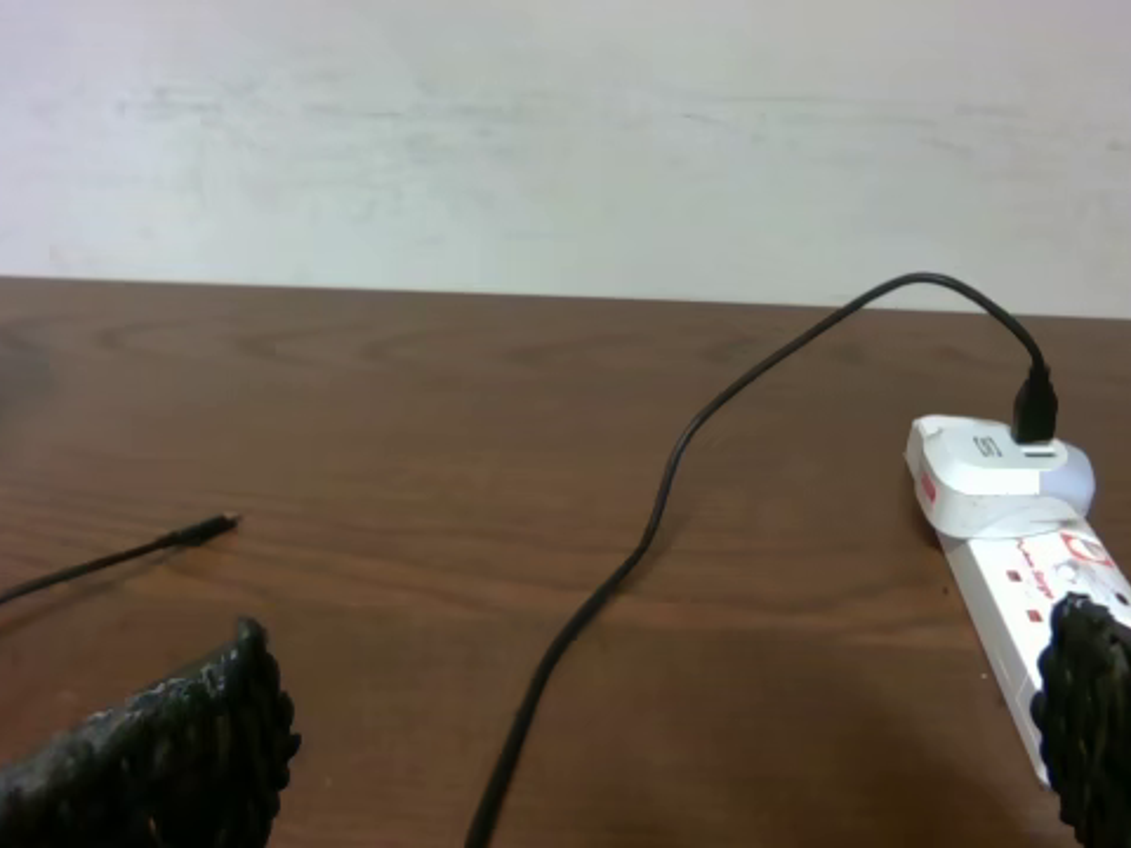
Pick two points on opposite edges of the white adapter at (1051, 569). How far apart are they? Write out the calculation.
Actual size ~ 6.6 cm
Edges: (966, 606), (1102, 547)
Size in the image = sqrt((1102 - 966)**2 + (606 - 547)**2) = 148 px
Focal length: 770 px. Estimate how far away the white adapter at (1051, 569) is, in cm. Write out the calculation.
Distance from the camera = focal length * actual size / size in the image = 770 * 6.6 / 148 = 34.3 cm
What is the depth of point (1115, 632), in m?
0.083
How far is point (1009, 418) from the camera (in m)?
0.473
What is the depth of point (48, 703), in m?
0.289
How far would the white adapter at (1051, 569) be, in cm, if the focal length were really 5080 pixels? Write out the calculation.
Distance from the camera = focal length * actual size / size in the image = 5080 * 6.6 / 148 = 226.5 cm
